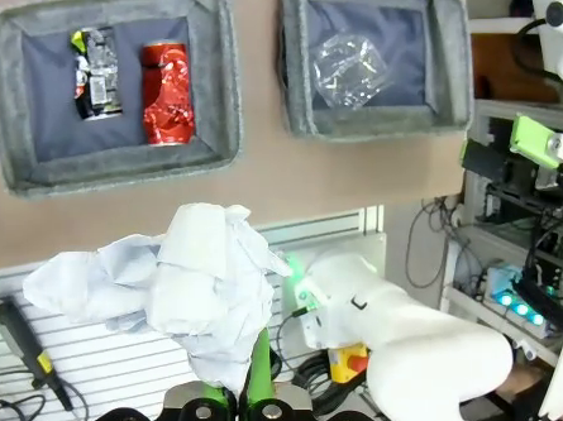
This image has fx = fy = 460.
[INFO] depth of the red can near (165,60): 50 cm
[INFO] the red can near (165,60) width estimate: 6 cm
